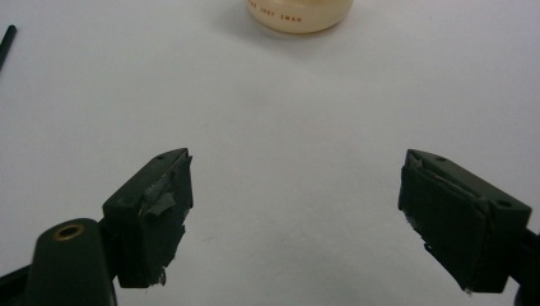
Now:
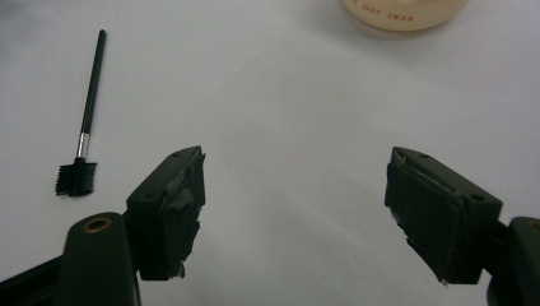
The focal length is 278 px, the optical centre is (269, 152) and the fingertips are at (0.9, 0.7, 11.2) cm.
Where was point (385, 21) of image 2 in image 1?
[283, 23]
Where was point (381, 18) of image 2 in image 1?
[278, 20]
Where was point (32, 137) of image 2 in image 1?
out of view
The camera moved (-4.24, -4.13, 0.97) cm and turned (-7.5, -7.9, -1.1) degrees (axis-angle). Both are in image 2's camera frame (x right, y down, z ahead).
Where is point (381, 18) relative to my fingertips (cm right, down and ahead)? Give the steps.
Same point in image 1: (278, 20)
Lens distortion: small
Corrected for the turn = (278, 20) rotated by (7.5, 7.9, 1.1) degrees = (322, -30)
Disparity in x = 322 - 381 = -59 px
Pixels from centre = 322 - 269 = 53 px
Depth = (focal length * move right - pixels from centre * move ahead) / disparity = (278 * (-4.24) - 53 * 0.97) / (-59) = (-1178.72 - 51.41) / (-59) = -1230.13 / (-59) = 20.8 cm
Right of the camera = (x - centre x) * depth / focal length = (381 - 269) * 20.8 / 278 = 8.4 cm
Down from the camera = (y - centre y) * depth / focal length = (18 - 152) * 20.8 / 278 = -10.0 cm
From the fingertips = (right, down, depth) - fingertips = (8.4, -10.0, 20.8) - (0.9, 0.7, 11.2) = (7.5, -10.7, 9.6) cm
Between the fingers? no
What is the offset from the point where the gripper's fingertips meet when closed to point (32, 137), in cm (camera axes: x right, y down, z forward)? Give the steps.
Same point in image 1: out of view, so can't triangulate
Depth by eye: about 22.3 cm
Right of the camera: about -19.2 cm
Down from the camera: about -1.3 cm
From the fingertips = (right, down, depth) - fingertips = (-19.2, -1.3, 22.3) - (0.9, 0.7, 11.2) = (-20.1, -2.0, 11.1) cm
Between the fingers? no
